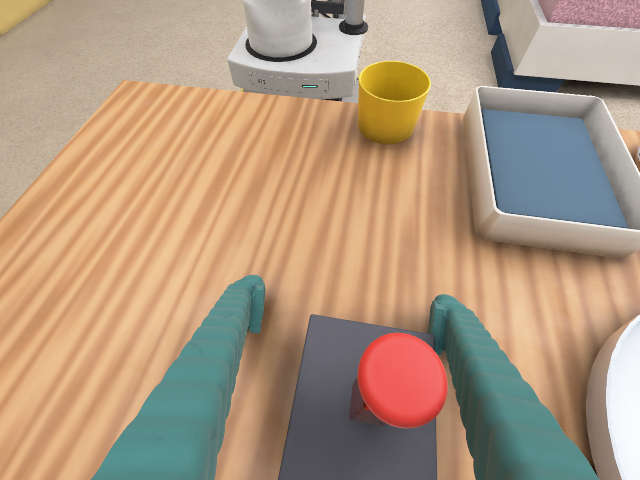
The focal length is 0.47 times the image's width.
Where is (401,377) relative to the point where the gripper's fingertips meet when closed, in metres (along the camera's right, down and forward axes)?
(0.005, -0.017, -0.184)

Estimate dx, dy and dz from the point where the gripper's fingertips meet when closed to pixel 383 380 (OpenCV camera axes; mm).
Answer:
(-1, -16, -184)

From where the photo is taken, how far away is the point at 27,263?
1.117ft

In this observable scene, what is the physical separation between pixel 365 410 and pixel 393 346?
3.6cm

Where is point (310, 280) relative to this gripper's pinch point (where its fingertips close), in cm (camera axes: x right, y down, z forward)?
(-3.4, -2.4, 3.2)

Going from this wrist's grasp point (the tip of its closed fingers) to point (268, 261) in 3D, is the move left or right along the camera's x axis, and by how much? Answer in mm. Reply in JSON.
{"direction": "left", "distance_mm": 79}

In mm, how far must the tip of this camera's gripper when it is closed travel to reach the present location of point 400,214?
142

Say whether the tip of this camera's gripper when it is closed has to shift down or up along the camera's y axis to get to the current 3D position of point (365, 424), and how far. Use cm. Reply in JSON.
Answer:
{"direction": "down", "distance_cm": 6.0}

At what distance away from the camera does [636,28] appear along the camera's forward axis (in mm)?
1433

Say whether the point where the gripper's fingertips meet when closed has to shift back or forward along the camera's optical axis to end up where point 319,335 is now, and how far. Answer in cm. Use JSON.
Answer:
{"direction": "back", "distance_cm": 4.8}

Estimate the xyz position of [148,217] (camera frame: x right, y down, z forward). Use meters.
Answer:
(-0.203, -0.027, 0.372)

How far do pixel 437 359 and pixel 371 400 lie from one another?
0.028 m

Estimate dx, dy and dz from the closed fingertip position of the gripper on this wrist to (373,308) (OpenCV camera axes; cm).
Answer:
(2.9, 0.2, 1.6)

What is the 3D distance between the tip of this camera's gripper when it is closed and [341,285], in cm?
3.5

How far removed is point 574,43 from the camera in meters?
1.501

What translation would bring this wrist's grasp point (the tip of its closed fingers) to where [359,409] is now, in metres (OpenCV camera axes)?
(-0.006, 0.012, -0.151)

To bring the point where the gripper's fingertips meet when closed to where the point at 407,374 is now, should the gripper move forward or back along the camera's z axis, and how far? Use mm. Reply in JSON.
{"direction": "back", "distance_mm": 183}

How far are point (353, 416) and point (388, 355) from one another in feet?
0.273

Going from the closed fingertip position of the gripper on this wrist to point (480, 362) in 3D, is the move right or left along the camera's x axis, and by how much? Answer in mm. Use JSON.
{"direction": "right", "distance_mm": 51}

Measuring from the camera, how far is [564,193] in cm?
34.8
